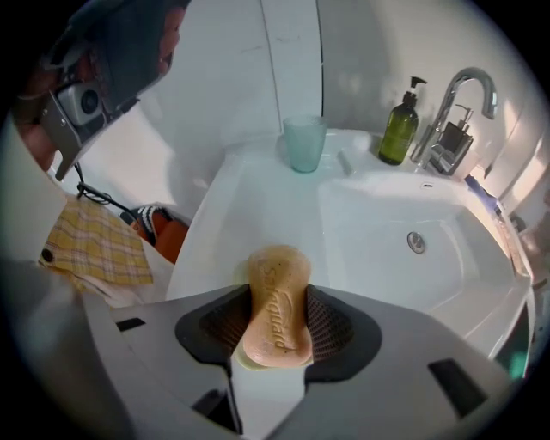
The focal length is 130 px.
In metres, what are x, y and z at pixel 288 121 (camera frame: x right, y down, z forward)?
(0.024, -0.202, 0.229)

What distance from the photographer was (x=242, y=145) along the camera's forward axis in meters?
0.304

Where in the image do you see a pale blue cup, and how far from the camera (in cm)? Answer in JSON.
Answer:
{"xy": [305, 143], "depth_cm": 22.3}

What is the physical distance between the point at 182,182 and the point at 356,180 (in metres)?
0.568

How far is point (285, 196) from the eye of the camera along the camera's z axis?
24.3 cm

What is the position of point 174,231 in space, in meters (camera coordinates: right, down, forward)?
(-0.523, 0.060, 0.562)

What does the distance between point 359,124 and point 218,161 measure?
0.531m

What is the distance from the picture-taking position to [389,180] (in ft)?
0.775

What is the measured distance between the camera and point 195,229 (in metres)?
0.203

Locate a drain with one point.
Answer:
[416, 242]

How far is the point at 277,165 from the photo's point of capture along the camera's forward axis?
293 millimetres

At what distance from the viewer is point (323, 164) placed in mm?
285

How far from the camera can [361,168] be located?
254 mm

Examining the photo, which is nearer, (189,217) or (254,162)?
(254,162)

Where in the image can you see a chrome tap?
(448,100)

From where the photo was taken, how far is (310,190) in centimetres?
24.7

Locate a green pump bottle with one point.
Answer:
(401, 125)

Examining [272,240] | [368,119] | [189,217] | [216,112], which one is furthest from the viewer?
[189,217]

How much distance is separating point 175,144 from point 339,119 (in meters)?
0.567

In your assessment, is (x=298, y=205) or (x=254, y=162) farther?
(x=254, y=162)

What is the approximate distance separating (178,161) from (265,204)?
1.238ft
